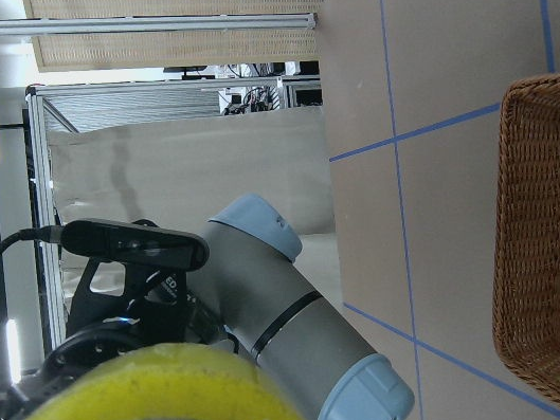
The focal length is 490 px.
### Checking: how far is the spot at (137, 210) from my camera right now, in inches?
70.1 inches.

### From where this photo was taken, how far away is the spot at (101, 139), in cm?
177.0 centimeters.

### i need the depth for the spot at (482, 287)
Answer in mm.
757 millimeters.

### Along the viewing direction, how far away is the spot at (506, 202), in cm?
58.3 centimeters.

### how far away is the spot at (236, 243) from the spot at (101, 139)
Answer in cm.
154.4 centimeters.

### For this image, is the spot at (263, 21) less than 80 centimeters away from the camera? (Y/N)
N.

